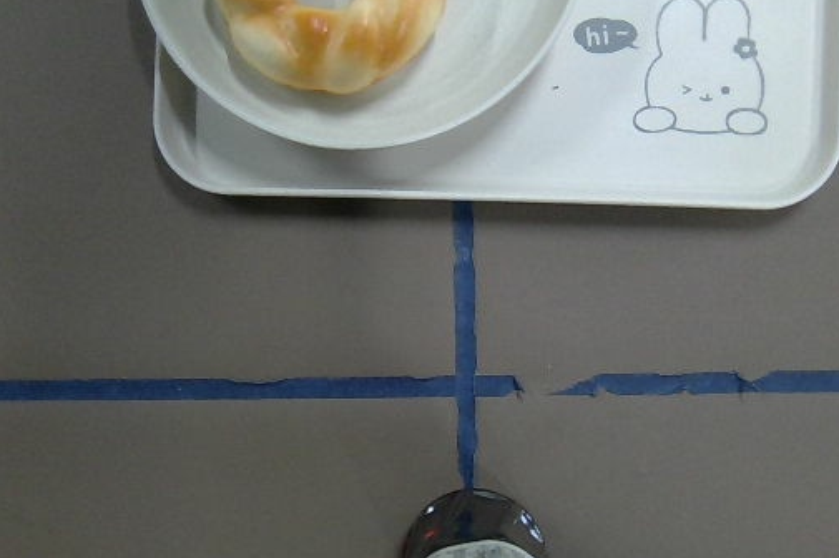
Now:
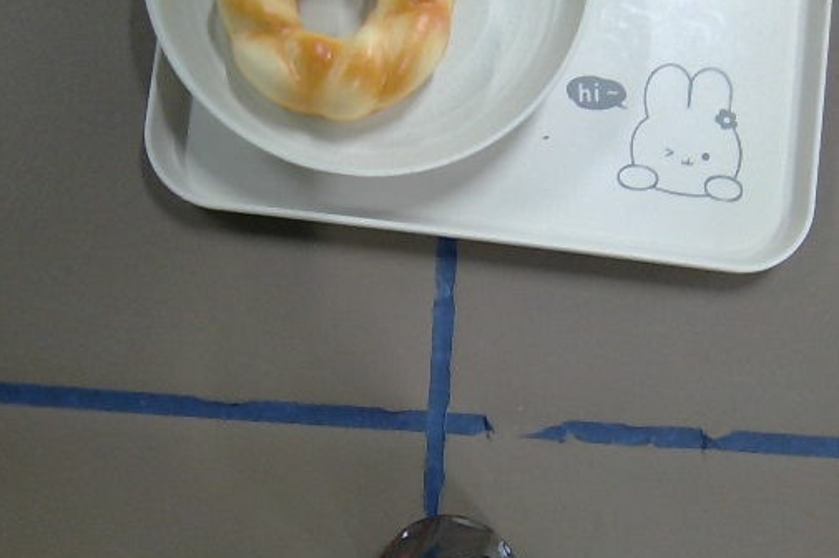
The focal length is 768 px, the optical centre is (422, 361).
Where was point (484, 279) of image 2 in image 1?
[502, 239]
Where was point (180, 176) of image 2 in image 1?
[192, 165]
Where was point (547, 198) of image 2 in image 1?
[561, 150]
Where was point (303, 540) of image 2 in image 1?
[344, 511]
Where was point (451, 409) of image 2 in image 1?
[479, 372]
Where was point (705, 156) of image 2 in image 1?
[725, 90]
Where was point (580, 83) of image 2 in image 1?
[588, 27]
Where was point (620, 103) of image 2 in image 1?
[631, 43]
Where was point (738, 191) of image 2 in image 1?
[762, 123]
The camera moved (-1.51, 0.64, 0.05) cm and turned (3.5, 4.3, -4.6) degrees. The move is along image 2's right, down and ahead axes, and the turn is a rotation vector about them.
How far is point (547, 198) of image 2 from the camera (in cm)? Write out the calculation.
Same point in image 1: (561, 150)
Lens distortion: small
With the camera's turn undone = (561, 150) rotated by (-3.5, -4.3, 4.6) degrees = (515, 211)
Disparity in x = 515 - 547 = -32 px
Pixels from centre = 515 - 422 = 93 px
Depth = (focal length × move right - pixels from centre × move ahead) / disparity = (768 × (-1.51) - 93 × 0.05) / (-32) = (-1159.68 - 4.65) / (-32) = -1164.33 / (-32) = 36.4 cm
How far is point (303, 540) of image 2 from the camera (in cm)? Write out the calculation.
Same point in image 1: (344, 511)
Lens distortion: small
With the camera's turn undone = (344, 511) rotated by (-3.5, -4.3, 4.6) degrees = (270, 553)
Disparity in x = 270 - 303 = -33 px
Pixels from centre = 270 - 422 = -152 px
Depth = (focal length × move right - pixels from centre × move ahead) / disparity = (768 × (-1.51) - (-152) × 0.05) / (-33) = (-1159.68 - (-7.6)) / (-33) = -1152.08 / (-33) = 34.9 cm
